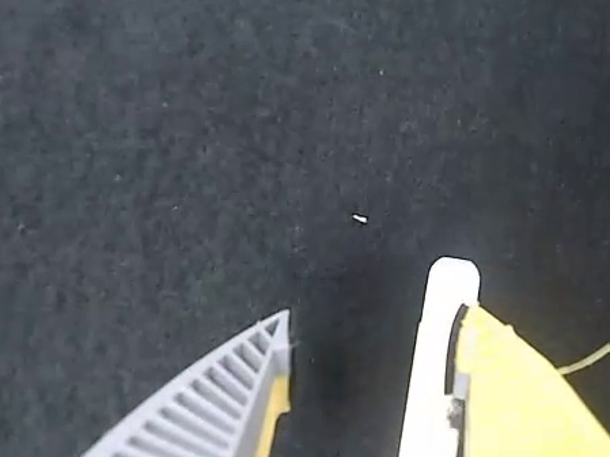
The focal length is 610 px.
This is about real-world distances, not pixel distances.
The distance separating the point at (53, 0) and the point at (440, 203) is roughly 12.9 centimeters.
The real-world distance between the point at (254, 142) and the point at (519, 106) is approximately 7.9 centimeters.
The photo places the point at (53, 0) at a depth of 18.6 centimeters.
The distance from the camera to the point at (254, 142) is 17.8 centimeters.
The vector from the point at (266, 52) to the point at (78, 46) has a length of 5.5 centimeters.
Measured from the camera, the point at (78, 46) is 18.4 centimeters away.
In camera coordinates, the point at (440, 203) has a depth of 17.4 centimeters.
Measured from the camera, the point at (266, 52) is 18.3 centimeters away.
